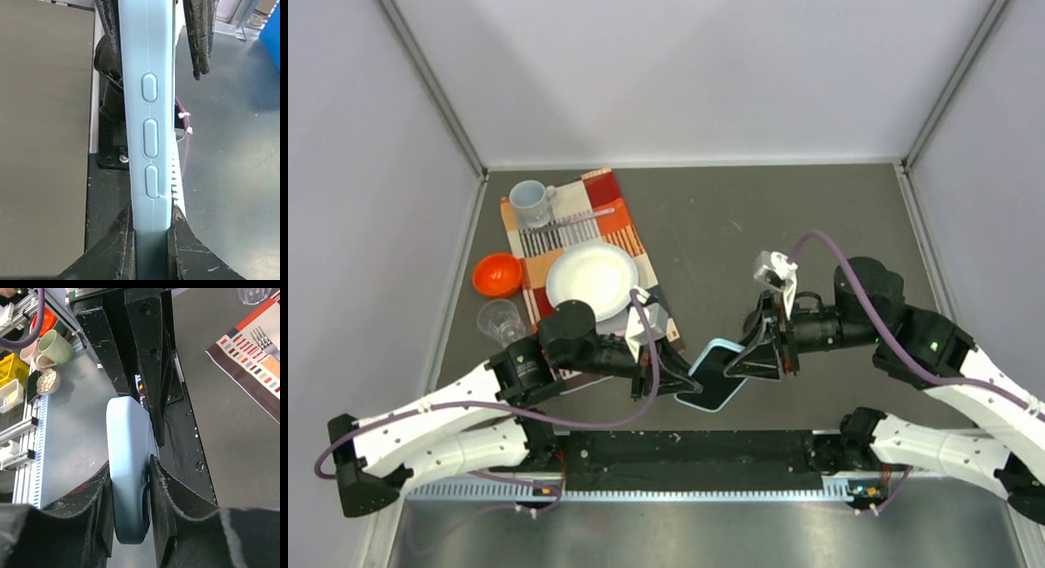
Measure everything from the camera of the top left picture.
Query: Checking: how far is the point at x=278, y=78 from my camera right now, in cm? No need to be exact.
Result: 71 centimetres.
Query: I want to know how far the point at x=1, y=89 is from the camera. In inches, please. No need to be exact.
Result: 21 inches.
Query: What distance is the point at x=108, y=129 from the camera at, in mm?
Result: 514 millimetres.
